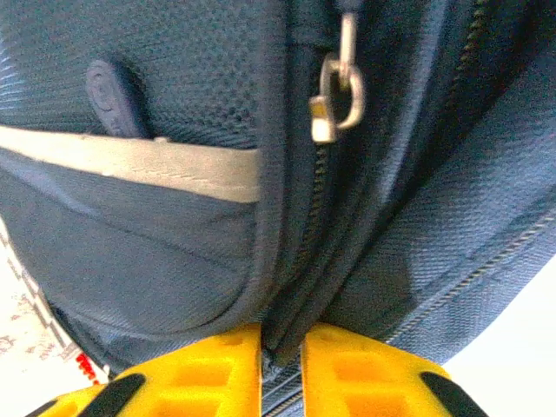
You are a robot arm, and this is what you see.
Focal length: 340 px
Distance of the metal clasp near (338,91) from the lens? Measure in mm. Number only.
69

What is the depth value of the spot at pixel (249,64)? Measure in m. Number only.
0.067

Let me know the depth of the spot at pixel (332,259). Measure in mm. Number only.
83

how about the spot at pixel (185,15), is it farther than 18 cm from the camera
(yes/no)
No

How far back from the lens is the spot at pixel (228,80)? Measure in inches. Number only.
2.8

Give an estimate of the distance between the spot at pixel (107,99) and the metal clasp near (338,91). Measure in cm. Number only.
6.4

